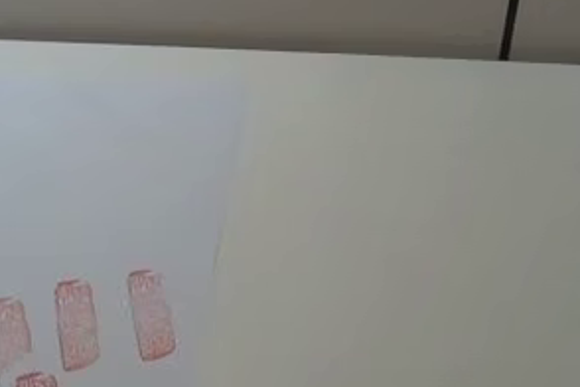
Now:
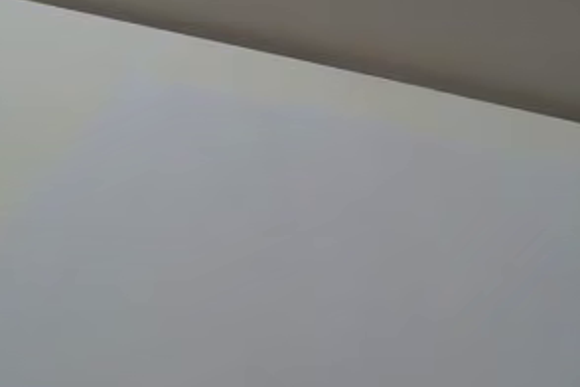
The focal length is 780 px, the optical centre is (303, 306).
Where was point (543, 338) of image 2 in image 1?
[169, 216]
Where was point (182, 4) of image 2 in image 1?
out of view
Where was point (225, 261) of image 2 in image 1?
out of view
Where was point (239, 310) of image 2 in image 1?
out of view
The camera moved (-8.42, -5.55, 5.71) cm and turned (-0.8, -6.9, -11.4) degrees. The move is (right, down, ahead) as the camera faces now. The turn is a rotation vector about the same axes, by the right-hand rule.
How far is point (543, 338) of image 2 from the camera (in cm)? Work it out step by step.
Same point in image 1: (169, 216)
Lens distortion: small
Corrected for the turn = (169, 216) rotated by (0.8, 6.9, 11.4) degrees = (285, 191)
Disparity in x = 285 - 543 = -258 px
Pixels from centre = 285 - 303 = -18 px
Depth = (focal length × move right - pixels from centre × move ahead) / disparity = (780 × (-8.42) - (-18) × 5.71) / (-258) = (-6567.6 - (-102.78)) / (-258) = -6464.82 / (-258) = 25.1 cm
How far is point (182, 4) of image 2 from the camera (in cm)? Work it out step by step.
Same point in image 1: out of view, so can't triangulate
Depth by eye ≈ 35.1 cm
